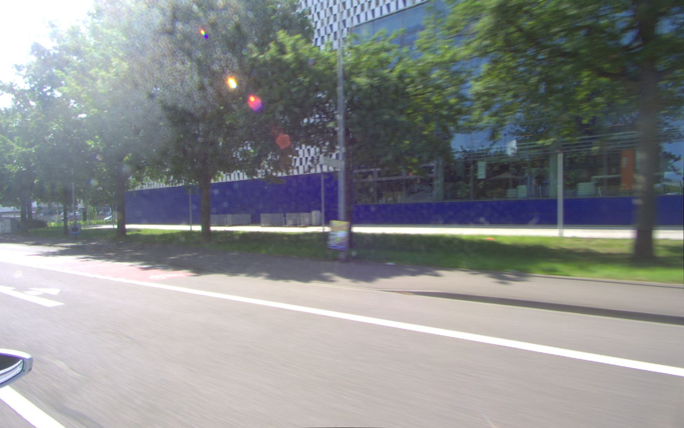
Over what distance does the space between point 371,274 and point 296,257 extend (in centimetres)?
406

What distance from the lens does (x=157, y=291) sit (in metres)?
7.55

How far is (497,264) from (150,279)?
910 centimetres

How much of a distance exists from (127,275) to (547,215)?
24046mm

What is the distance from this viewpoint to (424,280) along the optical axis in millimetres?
8098

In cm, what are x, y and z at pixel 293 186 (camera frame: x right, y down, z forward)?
(-493, -328, 3520)

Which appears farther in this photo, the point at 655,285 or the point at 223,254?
the point at 223,254

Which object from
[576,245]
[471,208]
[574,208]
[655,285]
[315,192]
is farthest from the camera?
[315,192]

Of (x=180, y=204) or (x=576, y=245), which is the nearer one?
(x=576, y=245)

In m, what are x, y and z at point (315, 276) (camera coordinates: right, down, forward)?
(-0.71, 1.43, 9.24)

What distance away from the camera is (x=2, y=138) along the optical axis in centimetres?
3496

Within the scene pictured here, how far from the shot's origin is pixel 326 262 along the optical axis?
36.7ft

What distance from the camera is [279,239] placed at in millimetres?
21594

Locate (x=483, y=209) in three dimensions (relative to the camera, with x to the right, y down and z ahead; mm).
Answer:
(10298, -746, 25612)

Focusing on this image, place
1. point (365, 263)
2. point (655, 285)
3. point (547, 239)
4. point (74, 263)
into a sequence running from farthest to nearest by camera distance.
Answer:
point (547, 239) > point (74, 263) > point (365, 263) > point (655, 285)

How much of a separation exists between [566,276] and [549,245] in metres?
7.44

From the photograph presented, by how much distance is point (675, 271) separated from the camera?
776cm

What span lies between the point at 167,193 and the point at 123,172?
22.2 metres

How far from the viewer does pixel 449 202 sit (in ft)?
88.4

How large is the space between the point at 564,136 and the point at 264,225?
1025 inches

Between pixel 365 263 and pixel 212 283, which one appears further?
pixel 365 263

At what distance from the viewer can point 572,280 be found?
750 centimetres

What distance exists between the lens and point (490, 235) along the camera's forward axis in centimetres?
1832
